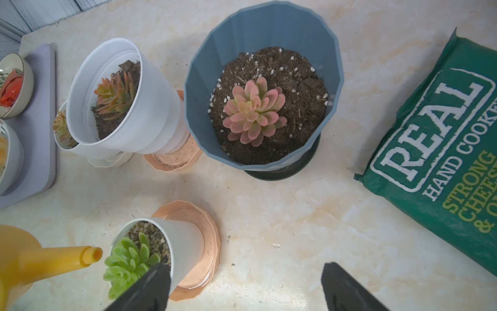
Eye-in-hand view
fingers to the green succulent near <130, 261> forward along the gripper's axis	5.3 centimetres.
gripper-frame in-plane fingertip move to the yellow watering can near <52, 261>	Left by 18.3 centimetres, down by 5.9 centimetres.
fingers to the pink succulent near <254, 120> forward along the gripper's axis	9.5 centimetres.
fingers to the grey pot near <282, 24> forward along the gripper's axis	13.3 centimetres.
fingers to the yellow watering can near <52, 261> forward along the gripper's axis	4.4 centimetres.
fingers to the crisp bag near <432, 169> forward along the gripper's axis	9.8 centimetres.
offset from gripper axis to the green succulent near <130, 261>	Left by 11.8 centimetres, down by 7.0 centimetres.
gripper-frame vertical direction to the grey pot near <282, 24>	Up.
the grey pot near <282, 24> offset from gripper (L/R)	Right by 3.1 centimetres.
